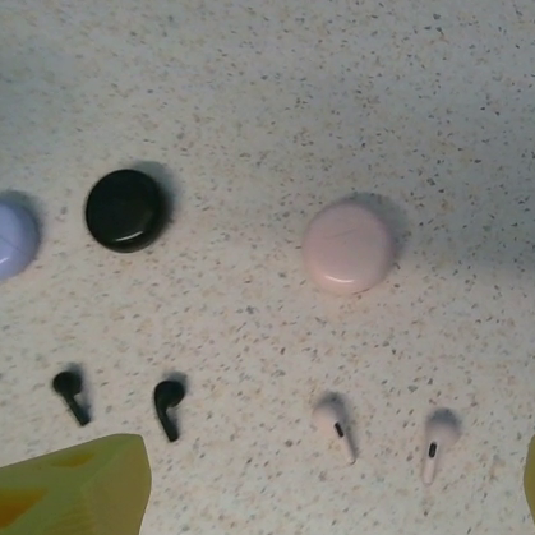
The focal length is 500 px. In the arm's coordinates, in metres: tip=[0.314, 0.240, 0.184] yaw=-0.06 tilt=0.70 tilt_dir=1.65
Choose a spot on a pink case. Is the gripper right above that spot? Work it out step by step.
Pink case: at (349, 245)
Spot straight below the gripper: (374, 416)
Error right in the picture ≈ -0.009 m
Error up in the picture ≈ 0.087 m
Picture right, in the arm's axes = (cos(yaw), sin(yaw)) = (cos(-0.06), sin(-0.06)) = (0.998, -0.060)
Picture up, in the arm's axes = (-sin(yaw), cos(yaw)) = (0.060, 0.998)
Move = error right × picture right + error up × picture up = -0.009 × (0.998, -0.060) + 0.087 × (0.060, 0.998) = (-0.004, 0.087) m
New position = tip + move = (0.314, 0.240) + (-0.004, 0.087) = (0.310, 0.327) m
Distance to move = √((-0.004)² + 0.087²) = 0.087 m
Lined up (within 0.02 m)? 0.087 ≥ 0.02, so no
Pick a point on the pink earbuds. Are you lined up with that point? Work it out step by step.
Pink earbuds: at (335, 424)
Spot straight below the gripper: (374, 416)
Error right in the picture ≈ -0.019 m
Error up in the picture ≈ -0.003 m
Picture right, in the arm's axes = (cos(yaw), sin(yaw)) = (cos(-0.06), sin(-0.06)) = (0.998, -0.060)
Picture up, in the arm's axes = (-sin(yaw), cos(yaw)) = (0.060, 0.998)
Move = error right × picture right + error up × picture up = -0.019 × (0.998, -0.060) + (-0.003) × (0.060, 0.998) = (-0.019, -0.002) m
New position = tip + move = (0.314, 0.240) + (-0.019, -0.002) = (0.295, 0.238) m
Distance to move = √((-0.019)² + (-0.002)²) = 0.019 m
Lined up (within 0.02 m)? 0.019 < 0.02, so yes
